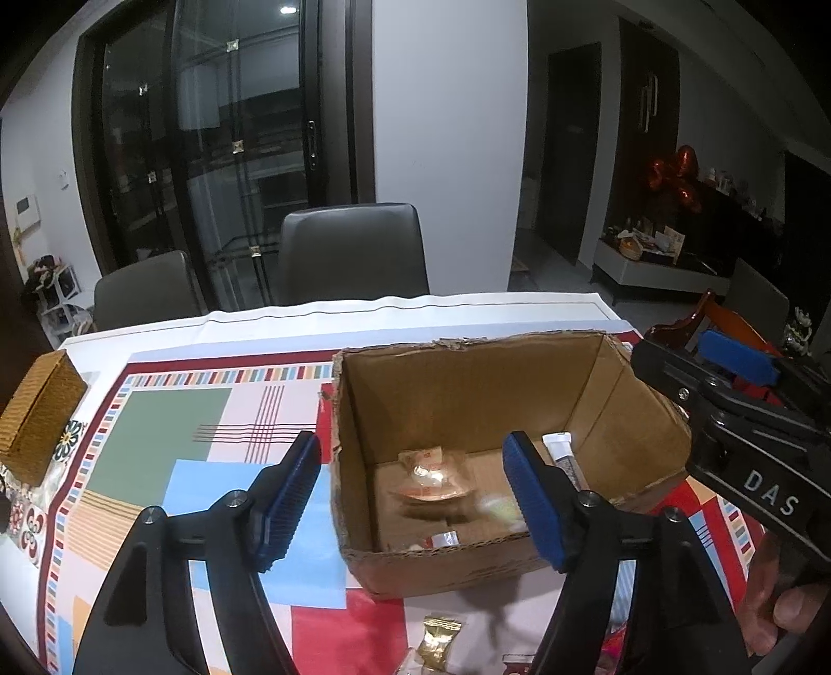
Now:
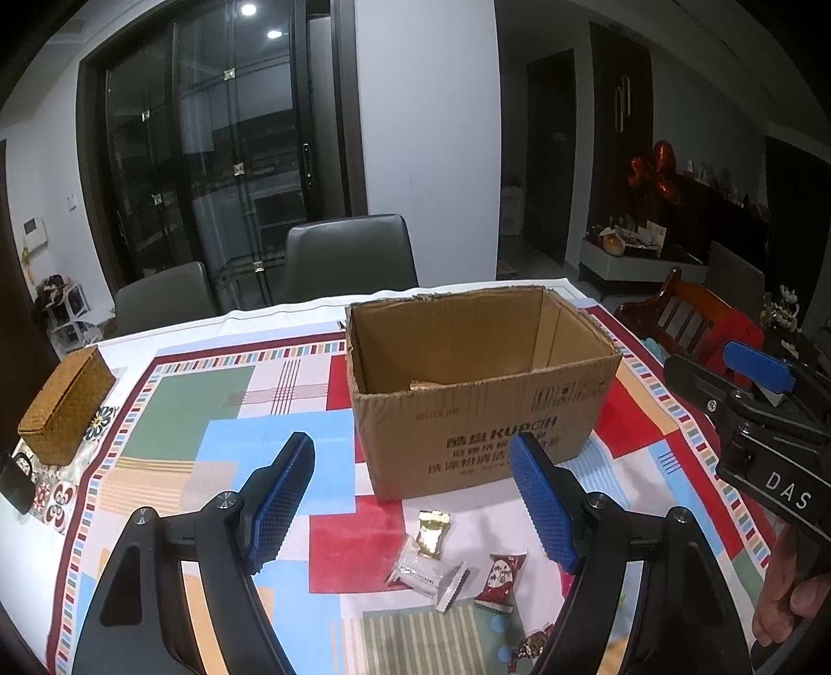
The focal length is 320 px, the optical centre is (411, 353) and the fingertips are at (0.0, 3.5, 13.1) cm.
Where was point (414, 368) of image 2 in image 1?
[424, 429]
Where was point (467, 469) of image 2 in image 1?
[484, 563]
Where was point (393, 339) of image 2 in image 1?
[398, 396]
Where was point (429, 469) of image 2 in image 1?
[437, 564]
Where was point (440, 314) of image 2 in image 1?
[464, 365]
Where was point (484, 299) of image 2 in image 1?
[527, 348]
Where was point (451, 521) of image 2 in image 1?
[462, 627]
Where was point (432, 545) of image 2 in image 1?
[438, 655]
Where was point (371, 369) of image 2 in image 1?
[367, 428]
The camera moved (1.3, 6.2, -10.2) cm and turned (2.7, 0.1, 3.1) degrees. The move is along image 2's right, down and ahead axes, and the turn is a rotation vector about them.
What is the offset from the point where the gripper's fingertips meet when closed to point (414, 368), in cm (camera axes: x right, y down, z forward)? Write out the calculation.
In image 1: (424, 429)
Lens distortion: small
With the camera's turn undone = (424, 429) rotated by (-2.7, -0.1, -3.1) degrees = (428, 444)
Disparity in y = 444 - 368 = 76 px
Pixels from centre = 444 - 353 = 91 px
Depth = (focal length * move down - pixels from centre * move ahead) / disparity = (320 * 6.2 - 91 * (-10.2)) / 76 = (1984 - (-928.2)) / 76 = 2912.2 / 76 = 38.3 cm
Right of the camera = (x - centre x) * depth / focal length = (414 - 411) * 38.3 / 320 = 0.4 cm
Down from the camera = (y - centre y) * depth / focal length = (368 - 353) * 38.3 / 320 = 1.8 cm
From the fingertips = (right, down, depth) - fingertips = (0.4, 1.8, 38.3) - (0.0, 3.5, 13.1) = (0.4, -1.7, 25.2) cm
Between the fingers? no
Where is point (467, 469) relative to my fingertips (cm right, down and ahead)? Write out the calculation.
In image 1: (484, 563)
Lens distortion: too large to triangulate
Depth by eye ~ 28.3 cm
Right of the camera ~ 5.2 cm
Down from the camera ~ 10.9 cm
From the fingertips = (right, down, depth) - fingertips = (5.2, 10.9, 28.3) - (0.0, 3.5, 13.1) = (5.2, 7.4, 15.2) cm
Between the fingers? no
